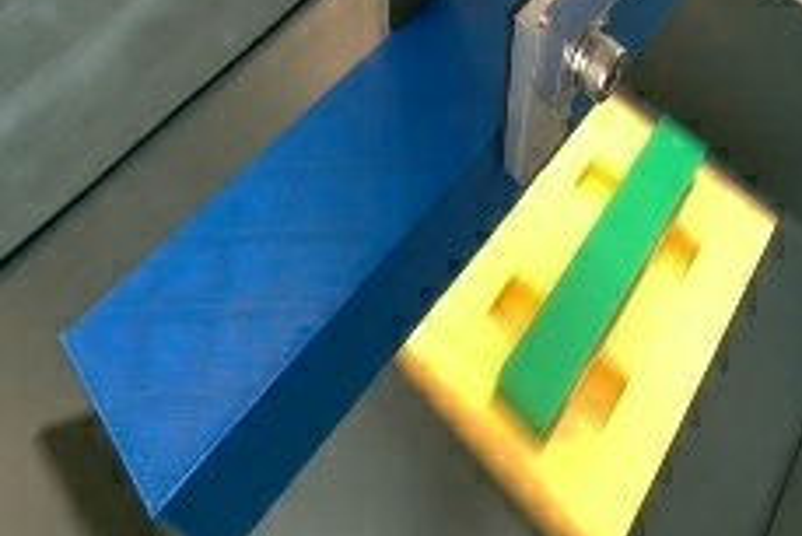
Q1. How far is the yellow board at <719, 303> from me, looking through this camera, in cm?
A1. 37.4 centimeters

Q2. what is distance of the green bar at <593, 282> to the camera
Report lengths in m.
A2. 0.353 meters

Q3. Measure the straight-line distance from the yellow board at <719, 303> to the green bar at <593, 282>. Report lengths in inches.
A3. 3.8 inches

